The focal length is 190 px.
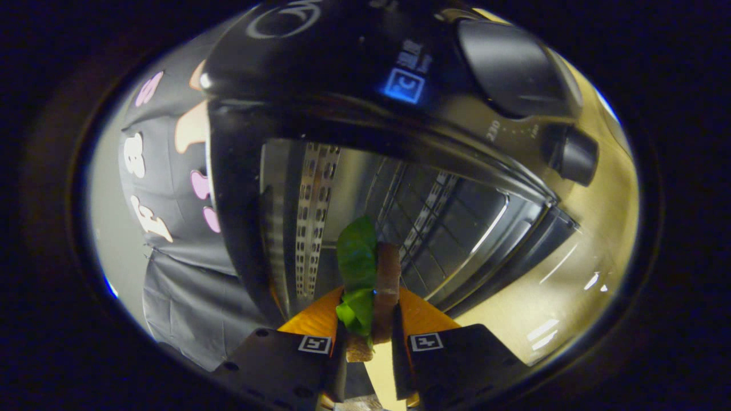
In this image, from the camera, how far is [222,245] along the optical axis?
597 mm

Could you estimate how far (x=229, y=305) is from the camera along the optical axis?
0.566 metres

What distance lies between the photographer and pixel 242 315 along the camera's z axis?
22.14 inches

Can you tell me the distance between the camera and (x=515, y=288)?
0.123 m

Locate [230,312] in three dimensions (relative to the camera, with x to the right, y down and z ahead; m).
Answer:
(-0.635, 0.518, 0.543)

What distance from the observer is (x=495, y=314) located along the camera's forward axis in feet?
0.440

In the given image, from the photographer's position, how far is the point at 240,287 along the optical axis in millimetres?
655

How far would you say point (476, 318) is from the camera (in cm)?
15.6

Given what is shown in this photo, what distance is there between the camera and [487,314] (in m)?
0.144

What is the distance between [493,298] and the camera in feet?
0.470

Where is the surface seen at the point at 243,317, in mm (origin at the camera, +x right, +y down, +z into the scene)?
(-569, 533, 558)
